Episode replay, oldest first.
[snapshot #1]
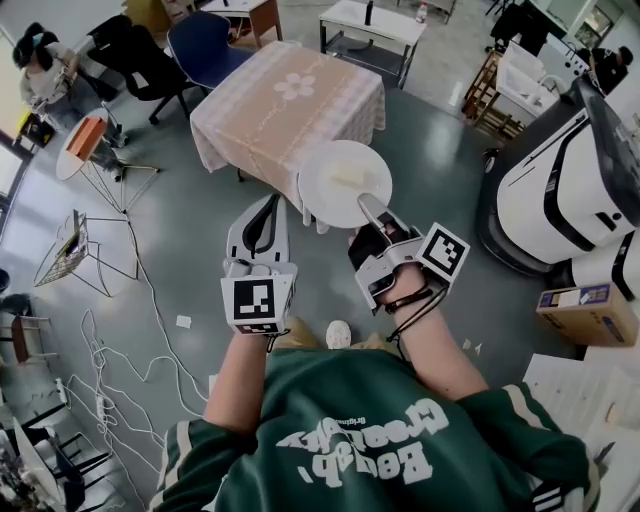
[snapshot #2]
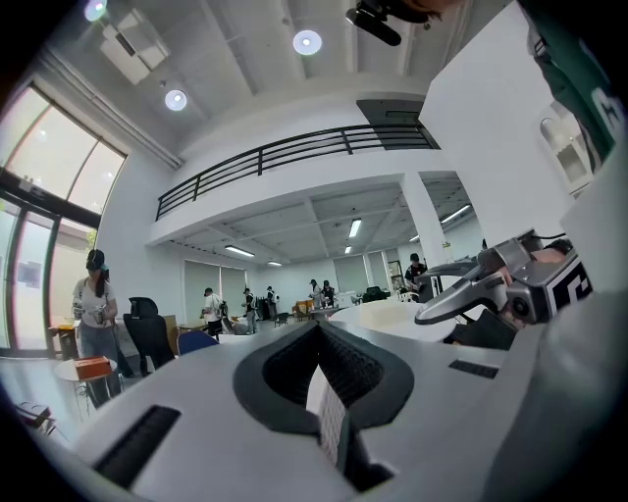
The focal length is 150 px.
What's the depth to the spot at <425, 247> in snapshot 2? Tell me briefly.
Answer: 1.65 m.
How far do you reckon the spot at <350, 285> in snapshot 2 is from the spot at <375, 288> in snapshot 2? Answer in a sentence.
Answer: The distance is about 1.85 m.
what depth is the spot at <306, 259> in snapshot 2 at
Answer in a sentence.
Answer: I'd say 5.37 m.
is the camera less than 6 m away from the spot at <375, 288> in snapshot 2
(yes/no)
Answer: yes
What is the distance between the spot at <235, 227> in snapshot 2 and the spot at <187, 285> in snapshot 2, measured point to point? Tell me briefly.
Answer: Around 2.30 m, point to point.
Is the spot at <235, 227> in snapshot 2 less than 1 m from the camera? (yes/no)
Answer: no
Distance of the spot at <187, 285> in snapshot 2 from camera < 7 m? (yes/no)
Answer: yes
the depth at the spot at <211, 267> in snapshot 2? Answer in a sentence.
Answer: Its depth is about 4.36 m.
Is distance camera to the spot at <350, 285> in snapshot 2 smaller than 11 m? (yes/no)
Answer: yes
